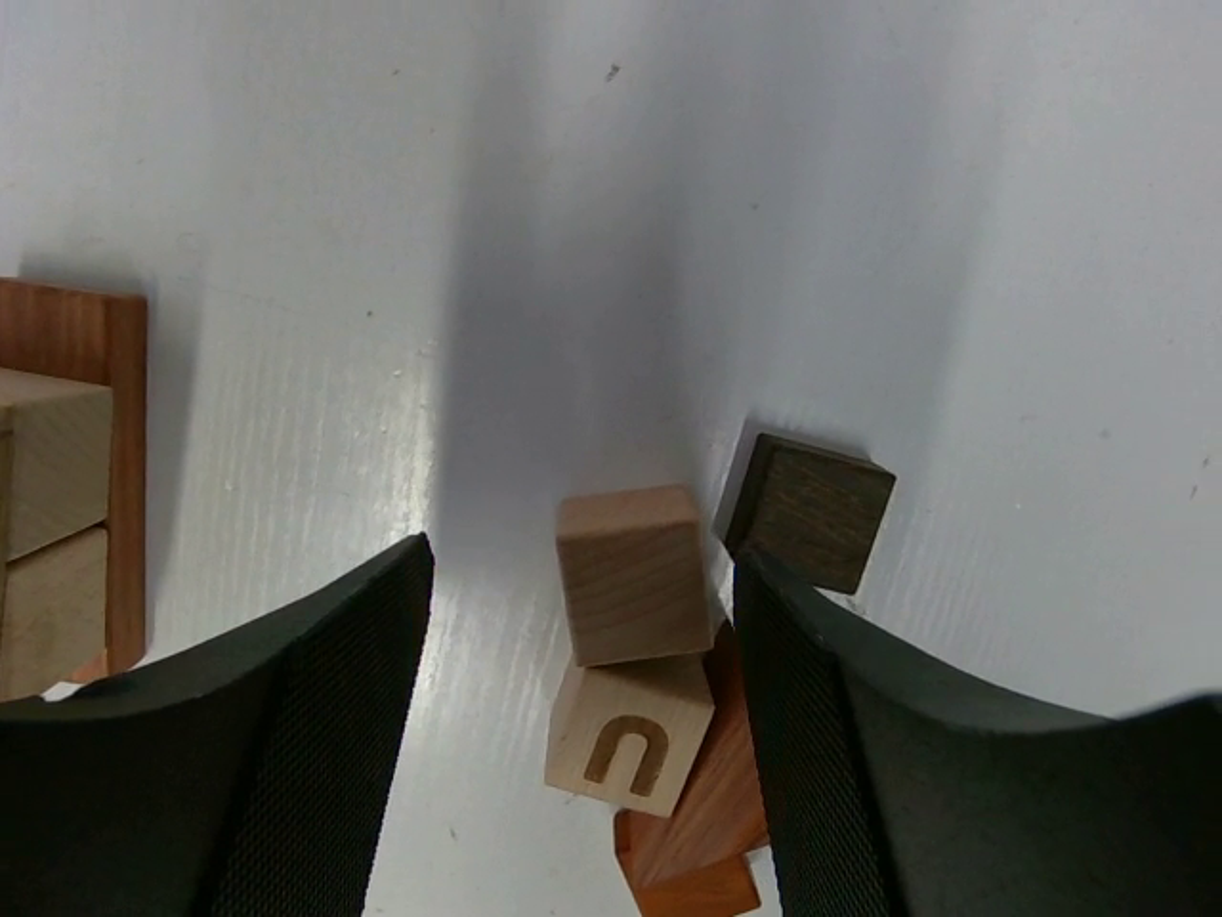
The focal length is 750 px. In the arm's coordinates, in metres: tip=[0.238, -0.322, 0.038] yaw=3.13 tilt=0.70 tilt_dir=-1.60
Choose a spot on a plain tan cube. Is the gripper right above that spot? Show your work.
Plain tan cube: at (636, 570)
Where the gripper would land: (579, 547)
Error right in the picture: about 0.011 m
Error up in the picture: about -0.005 m
Picture right, in the arm's axes = (cos(yaw), sin(yaw)) = (cos(3.13), sin(3.13)) = (-1.000, 0.012)
Picture up, in the arm's axes = (-sin(yaw), cos(yaw)) = (-0.012, -1.000)
Move = error right * picture right + error up * picture up = 0.011 * (-1.000, 0.012) + (-0.005) * (-0.012, -1.000) = (-0.011, 0.005) m
Target = tip + move = (0.238, -0.322) + (-0.011, 0.005) = (0.227, -0.317) m
Distance to move = sqrt((-0.011)^2 + 0.005^2) = 0.012 m
Lined up (within 0.02 m)? 0.012 < 0.02, so yes
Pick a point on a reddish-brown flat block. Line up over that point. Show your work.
Reddish-brown flat block: at (695, 826)
Where the gripper would land: (579, 547)
Error right in the picture: about 0.026 m
Error up in the picture: about -0.066 m
Picture right, in the arm's axes = (cos(yaw), sin(yaw)) = (cos(3.13), sin(3.13)) = (-1.000, 0.012)
Picture up, in the arm's axes = (-sin(yaw), cos(yaw)) = (-0.012, -1.000)
Move = error right * picture right + error up * picture up = 0.026 * (-1.000, 0.012) + (-0.066) * (-0.012, -1.000) = (-0.025, 0.066) m
Target = tip + move = (0.238, -0.322) + (-0.025, 0.066) = (0.213, -0.256) m
Distance to move = sqrt((-0.025)^2 + 0.066^2) = 0.071 m
Already lined up (within 0.02 m)? 0.071 >= 0.02, so no
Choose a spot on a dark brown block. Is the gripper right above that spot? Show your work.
Dark brown block: at (806, 509)
Where the gripper would land: (579, 547)
Error right in the picture: about 0.050 m
Error up in the picture: about 0.005 m
Picture right, in the arm's axes = (cos(yaw), sin(yaw)) = (cos(3.13), sin(3.13)) = (-1.000, 0.012)
Picture up, in the arm's axes = (-sin(yaw), cos(yaw)) = (-0.012, -1.000)
Move = error right * picture right + error up * picture up = 0.050 * (-1.000, 0.012) + 0.005 * (-0.012, -1.000) = (-0.050, -0.004) m
Target = tip + move = (0.238, -0.322) + (-0.050, -0.004) = (0.188, -0.326) m
Distance to move = sqrt((-0.050)^2 + (-0.004)^2) = 0.050 m
Lined up (within 0.02 m)? 0.050 >= 0.02, so no
